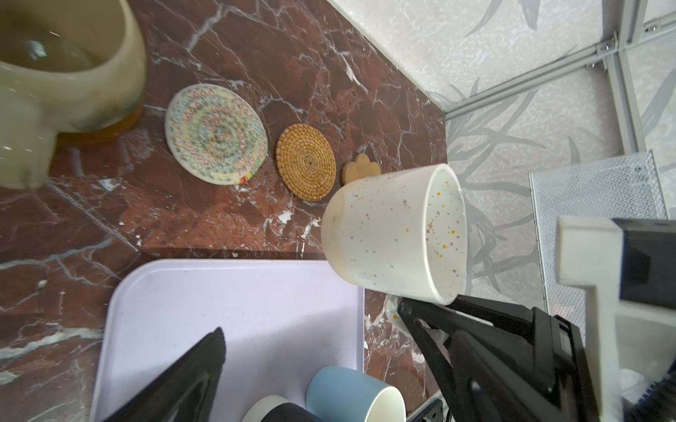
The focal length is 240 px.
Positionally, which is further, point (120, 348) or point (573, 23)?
point (573, 23)

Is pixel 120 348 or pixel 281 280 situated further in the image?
pixel 281 280

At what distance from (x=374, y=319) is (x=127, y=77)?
0.427 meters

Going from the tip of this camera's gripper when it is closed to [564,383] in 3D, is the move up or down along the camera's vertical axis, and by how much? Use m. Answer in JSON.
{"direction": "down", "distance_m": 0.035}

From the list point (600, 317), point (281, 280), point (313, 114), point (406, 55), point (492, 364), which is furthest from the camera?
point (406, 55)

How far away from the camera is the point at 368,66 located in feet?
1.601

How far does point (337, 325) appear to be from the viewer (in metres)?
0.356

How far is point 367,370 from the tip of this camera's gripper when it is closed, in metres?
0.367

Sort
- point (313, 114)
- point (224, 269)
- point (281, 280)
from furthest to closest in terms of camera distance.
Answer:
point (313, 114) > point (281, 280) > point (224, 269)

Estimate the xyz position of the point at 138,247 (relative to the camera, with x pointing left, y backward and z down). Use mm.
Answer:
(178, -212, 31)

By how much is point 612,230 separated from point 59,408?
1.164ft

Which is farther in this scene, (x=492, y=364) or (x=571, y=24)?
(x=571, y=24)

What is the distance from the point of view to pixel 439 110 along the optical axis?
73.1 cm

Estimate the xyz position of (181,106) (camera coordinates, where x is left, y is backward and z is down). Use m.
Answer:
(0.158, -0.240, -0.099)

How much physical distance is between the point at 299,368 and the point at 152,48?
14.72 inches

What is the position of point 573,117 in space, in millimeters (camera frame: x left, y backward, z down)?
(-591, -594, -216)

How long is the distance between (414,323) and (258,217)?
205mm

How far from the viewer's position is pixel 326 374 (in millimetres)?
310

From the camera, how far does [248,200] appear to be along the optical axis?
0.286m

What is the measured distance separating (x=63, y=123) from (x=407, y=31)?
23.67 inches

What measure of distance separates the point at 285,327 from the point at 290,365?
45 millimetres

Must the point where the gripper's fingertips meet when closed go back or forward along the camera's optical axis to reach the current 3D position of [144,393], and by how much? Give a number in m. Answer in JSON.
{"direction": "back", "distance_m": 0.031}

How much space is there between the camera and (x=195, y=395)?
0.081 meters

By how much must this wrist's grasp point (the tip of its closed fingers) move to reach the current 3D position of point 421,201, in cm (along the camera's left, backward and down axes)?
(-5.0, -4.4, -5.6)

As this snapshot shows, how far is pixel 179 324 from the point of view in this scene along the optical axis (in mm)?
224

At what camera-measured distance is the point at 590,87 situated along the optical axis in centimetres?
57.6

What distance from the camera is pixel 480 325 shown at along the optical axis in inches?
5.98
